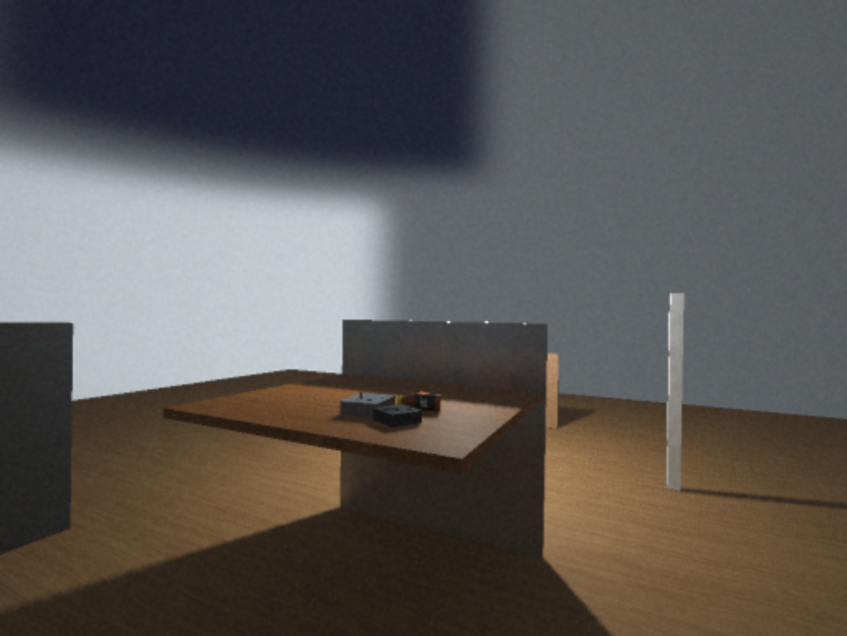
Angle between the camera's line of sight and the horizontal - 0 degrees
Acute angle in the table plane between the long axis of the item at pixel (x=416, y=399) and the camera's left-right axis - 5 degrees
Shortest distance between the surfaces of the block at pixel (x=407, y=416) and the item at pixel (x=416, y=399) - 5.1 cm
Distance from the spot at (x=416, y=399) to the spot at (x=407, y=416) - 15.6 cm
